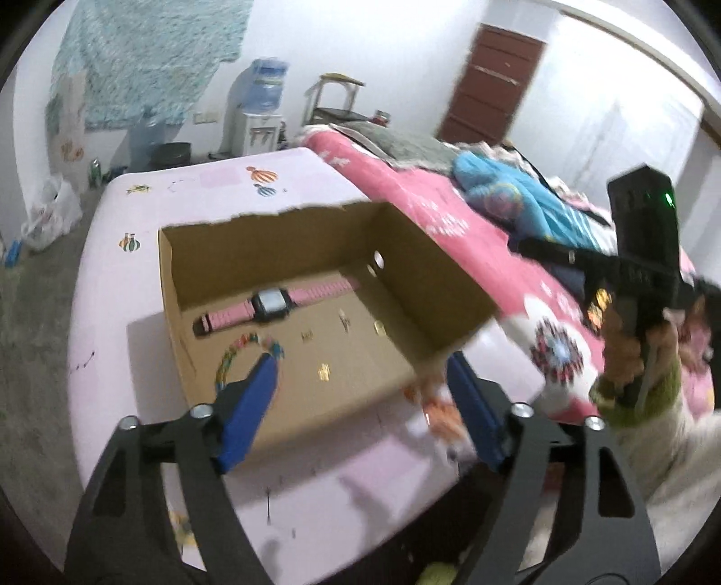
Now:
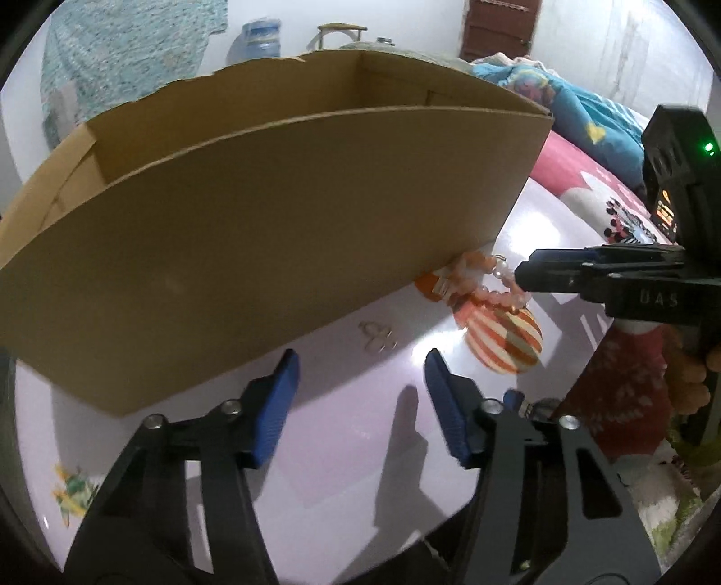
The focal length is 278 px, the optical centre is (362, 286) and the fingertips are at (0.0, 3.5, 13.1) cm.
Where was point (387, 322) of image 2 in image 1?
[385, 412]
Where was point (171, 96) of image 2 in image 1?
[241, 227]
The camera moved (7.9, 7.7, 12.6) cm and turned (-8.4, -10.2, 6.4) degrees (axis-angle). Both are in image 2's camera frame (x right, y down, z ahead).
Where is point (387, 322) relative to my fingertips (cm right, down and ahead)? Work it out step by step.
Same point in image 1: (385, 412)
Lens distortion: too large to triangulate
Depth ≈ 15.6 cm
Right of the camera = (x - centre x) × depth / focal length = (387 - 362) × 15.6 / 278 = 1.4 cm
Down from the camera = (y - centre y) × depth / focal length = (322 - 286) × 15.6 / 278 = 2.0 cm
From the fingertips = (right, down, depth) - fingertips = (1.4, 2.0, 15.6) - (0.0, 3.5, 13.1) = (1.4, -1.5, 2.5) cm
Between the fingers? no
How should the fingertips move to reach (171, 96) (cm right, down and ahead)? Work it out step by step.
Same point in image 1: (241, 227)
Lens distortion: too large to triangulate
Depth ≈ 15.7 cm
Right of the camera ≈ -16.9 cm
Down from the camera ≈ -16.8 cm
From the fingertips = (right, down, depth) - fingertips = (-16.9, -16.8, 15.7) - (0.0, 3.5, 13.1) = (-16.9, -20.3, 2.6) cm
Between the fingers? no
